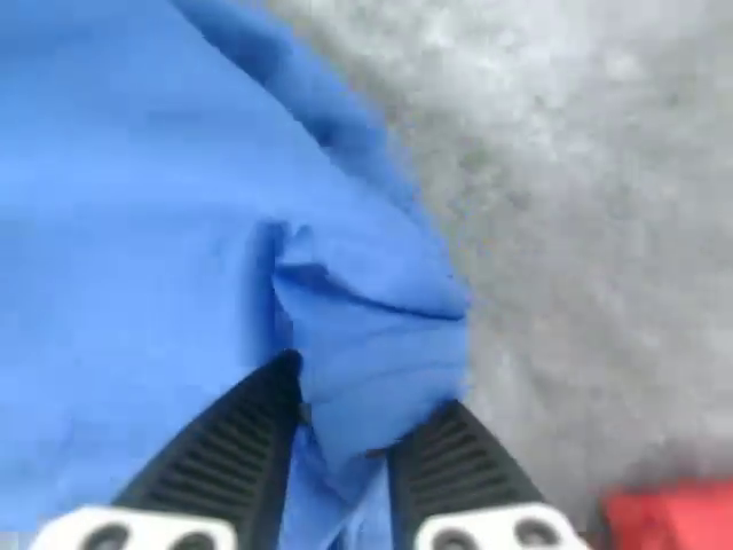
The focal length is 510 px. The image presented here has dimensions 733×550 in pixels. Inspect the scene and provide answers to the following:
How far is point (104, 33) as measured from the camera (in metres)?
0.112

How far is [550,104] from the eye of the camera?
0.437 ft

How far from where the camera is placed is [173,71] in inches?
4.49

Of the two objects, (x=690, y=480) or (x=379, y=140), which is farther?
(x=690, y=480)

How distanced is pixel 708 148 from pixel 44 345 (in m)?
0.184

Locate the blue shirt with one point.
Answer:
(139,229)

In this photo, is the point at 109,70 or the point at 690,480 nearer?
the point at 109,70

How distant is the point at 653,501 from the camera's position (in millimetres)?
160

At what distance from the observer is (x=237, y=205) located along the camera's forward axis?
12.2cm

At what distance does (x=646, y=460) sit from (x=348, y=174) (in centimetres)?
14.3

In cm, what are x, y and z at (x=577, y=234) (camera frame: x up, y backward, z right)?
(1.2, -14.7, 5.7)

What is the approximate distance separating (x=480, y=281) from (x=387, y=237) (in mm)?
42

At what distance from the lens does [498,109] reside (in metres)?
0.133

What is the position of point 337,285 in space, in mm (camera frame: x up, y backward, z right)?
(-2, -122, -10)

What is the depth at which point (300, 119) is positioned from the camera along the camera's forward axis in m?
0.120

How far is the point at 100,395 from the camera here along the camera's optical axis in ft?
0.461

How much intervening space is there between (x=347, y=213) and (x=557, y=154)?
0.199ft

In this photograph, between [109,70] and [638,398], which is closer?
[109,70]
